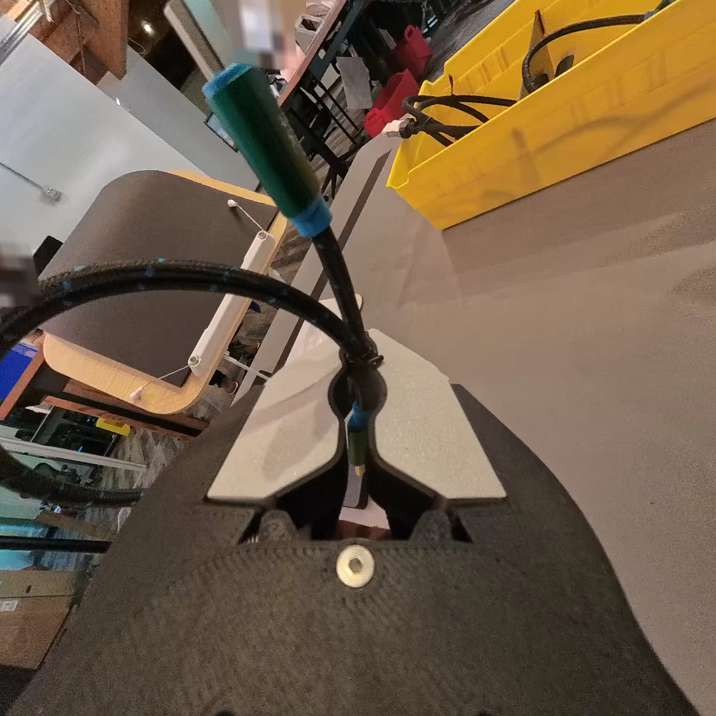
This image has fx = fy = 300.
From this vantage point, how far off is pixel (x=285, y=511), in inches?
Pixel (x=285, y=511) sits about 2.5 in away.
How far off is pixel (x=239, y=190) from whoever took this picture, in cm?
Roughly 45.6 cm from the viewpoint.
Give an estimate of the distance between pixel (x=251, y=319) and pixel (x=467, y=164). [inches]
They're about 125.7 in apart.
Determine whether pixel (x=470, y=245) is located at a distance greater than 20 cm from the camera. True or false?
True
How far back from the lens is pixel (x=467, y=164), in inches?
Estimated at 12.6 in.
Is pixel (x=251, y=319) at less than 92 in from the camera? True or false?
False
